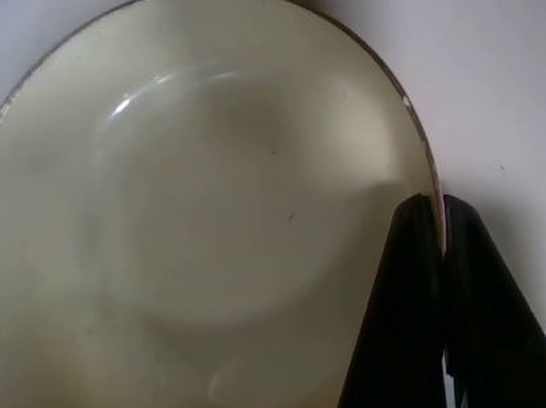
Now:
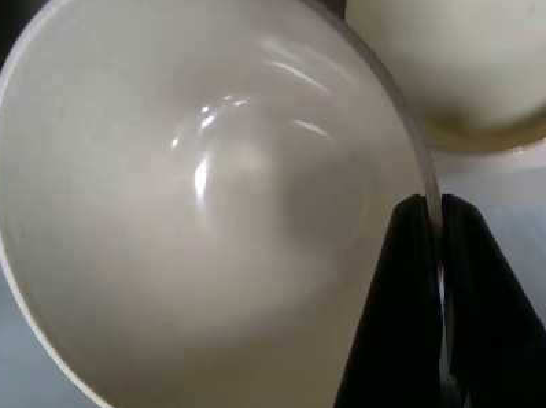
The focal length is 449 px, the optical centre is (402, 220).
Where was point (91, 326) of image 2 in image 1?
out of view
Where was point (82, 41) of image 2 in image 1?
out of view
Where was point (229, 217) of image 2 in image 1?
out of view
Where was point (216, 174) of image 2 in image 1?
out of view
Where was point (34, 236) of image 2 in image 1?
out of view
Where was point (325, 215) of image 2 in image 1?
out of view
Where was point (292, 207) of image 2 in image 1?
out of view
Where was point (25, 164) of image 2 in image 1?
out of view
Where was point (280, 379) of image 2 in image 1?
out of view
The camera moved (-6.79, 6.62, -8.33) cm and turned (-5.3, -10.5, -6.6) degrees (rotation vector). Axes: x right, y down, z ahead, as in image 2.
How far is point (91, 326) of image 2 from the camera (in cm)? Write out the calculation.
Same point in image 1: out of view, so can't triangulate
Depth by eye ≈ 16.0 cm
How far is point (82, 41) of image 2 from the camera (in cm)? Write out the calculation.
Same point in image 1: out of view, so can't triangulate
Depth by eye ≈ 14.3 cm
